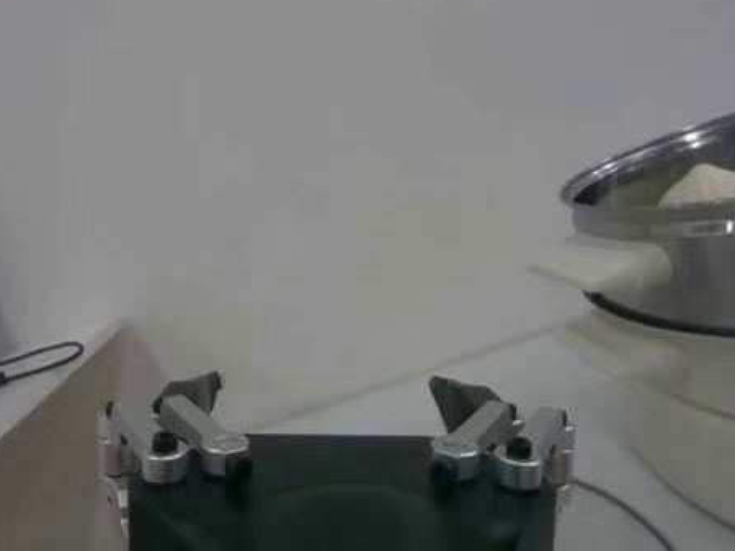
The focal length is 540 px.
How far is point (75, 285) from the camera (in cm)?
70.5
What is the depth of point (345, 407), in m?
0.675
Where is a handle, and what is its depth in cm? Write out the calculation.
Location: (606, 265)
Endpoints: (539, 256), (672, 274)
Apparent size = √((672 - 539)² + (274 - 256)²) = 134 px
True size ≈ 8.3 cm
Distance from the camera = focal length · true size / apparent size = 540 · 8.3 / 134 = 33.4 cm
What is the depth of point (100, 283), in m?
0.703
